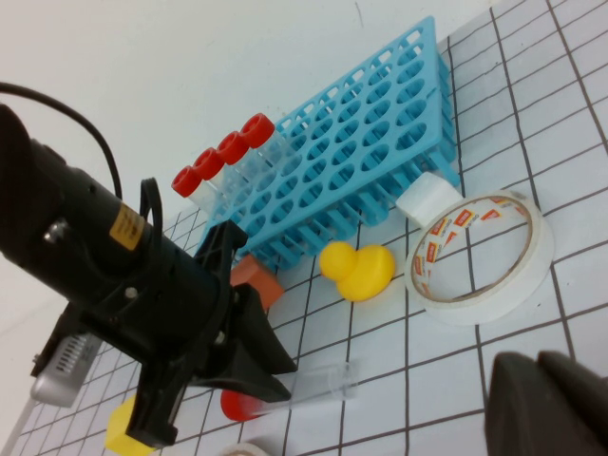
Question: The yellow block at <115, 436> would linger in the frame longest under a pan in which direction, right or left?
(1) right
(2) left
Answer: (2) left

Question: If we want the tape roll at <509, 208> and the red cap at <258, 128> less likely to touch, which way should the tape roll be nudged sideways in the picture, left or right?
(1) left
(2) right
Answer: (2) right

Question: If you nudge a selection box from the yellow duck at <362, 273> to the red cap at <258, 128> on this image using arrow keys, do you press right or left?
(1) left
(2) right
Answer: (1) left

